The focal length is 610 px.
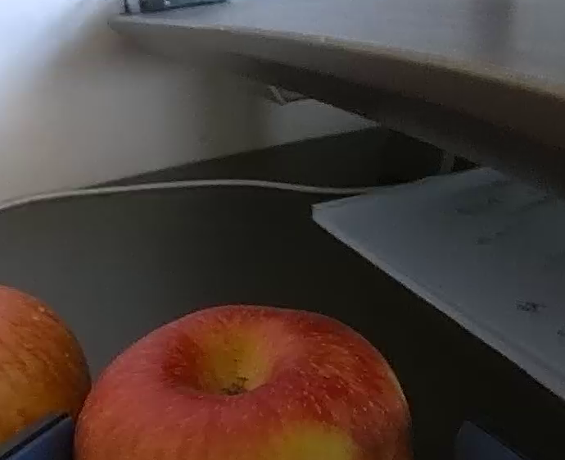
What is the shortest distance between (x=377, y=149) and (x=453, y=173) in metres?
0.102

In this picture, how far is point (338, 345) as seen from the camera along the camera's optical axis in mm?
121

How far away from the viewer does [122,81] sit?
1.470ft

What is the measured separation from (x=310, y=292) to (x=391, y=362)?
66 mm

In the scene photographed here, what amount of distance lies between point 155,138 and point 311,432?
40.4cm

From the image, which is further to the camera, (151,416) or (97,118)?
(97,118)

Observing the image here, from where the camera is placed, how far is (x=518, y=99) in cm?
7.9

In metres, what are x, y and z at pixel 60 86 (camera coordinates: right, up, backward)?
(-0.166, 0.111, -0.431)

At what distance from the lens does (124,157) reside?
18.50 inches

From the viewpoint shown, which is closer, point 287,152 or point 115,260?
point 115,260

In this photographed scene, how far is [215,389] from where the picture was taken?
0.120 meters

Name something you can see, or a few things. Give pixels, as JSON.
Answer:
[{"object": "raised dark shelf", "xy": [541, 76]}]

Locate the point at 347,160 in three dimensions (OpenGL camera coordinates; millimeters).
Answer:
(50, 54, -468)

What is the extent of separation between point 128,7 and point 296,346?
1.039 ft

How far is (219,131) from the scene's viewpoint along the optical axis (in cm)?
49.3

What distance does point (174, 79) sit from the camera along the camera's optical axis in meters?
0.463

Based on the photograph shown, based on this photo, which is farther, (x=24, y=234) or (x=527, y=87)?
(x=24, y=234)

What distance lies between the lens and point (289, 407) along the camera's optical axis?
0.103 meters
